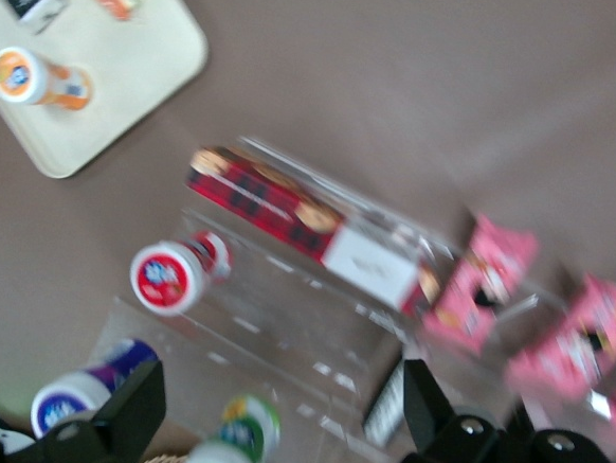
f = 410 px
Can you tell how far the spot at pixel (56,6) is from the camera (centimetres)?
47.5

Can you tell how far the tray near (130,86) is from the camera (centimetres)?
47.9

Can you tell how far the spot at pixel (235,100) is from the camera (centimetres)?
46.0

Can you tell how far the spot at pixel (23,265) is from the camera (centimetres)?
54.8

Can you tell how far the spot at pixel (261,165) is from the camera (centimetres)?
43.2

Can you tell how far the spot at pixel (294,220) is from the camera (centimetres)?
35.0

